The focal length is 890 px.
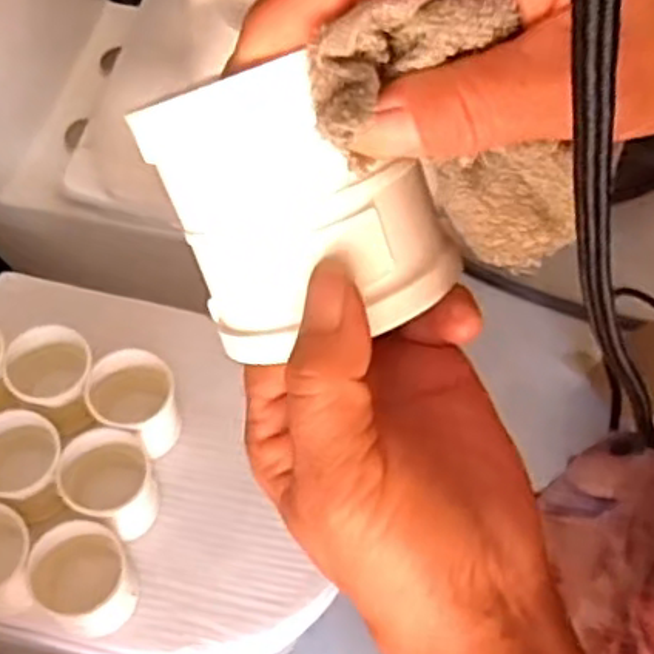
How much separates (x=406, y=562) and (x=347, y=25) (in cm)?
14.1

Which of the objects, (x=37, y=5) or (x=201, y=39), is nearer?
(x=201, y=39)

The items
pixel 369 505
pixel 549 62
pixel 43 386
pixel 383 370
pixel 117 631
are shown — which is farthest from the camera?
pixel 43 386

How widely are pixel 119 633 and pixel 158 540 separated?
3.68 inches

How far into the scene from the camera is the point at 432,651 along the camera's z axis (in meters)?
0.253

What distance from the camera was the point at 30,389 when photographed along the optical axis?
0.915 meters

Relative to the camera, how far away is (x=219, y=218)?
26.3cm

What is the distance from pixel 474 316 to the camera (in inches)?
10.24

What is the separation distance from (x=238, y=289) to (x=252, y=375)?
2.7cm

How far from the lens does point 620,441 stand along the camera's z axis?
0.447 metres

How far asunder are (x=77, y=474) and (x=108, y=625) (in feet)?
0.457

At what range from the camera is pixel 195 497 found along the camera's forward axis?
2.935 feet

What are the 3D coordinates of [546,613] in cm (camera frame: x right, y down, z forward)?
(6.7, 8.8, 27.2)

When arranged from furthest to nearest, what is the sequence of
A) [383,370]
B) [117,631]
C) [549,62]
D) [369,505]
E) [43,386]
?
[43,386] > [117,631] > [383,370] > [369,505] > [549,62]

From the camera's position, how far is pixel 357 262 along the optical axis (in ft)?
0.836

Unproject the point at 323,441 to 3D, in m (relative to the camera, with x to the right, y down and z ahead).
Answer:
(-0.001, 0.031, 0.240)

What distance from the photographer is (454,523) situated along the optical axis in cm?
24.9

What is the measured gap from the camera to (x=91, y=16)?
4.336ft

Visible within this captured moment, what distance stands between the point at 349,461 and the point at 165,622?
630 millimetres

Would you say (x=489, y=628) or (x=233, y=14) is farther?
(x=233, y=14)

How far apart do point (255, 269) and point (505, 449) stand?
0.319 ft

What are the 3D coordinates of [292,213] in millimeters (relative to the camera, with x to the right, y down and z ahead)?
(-10, -32, 254)

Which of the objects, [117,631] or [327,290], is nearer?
[327,290]
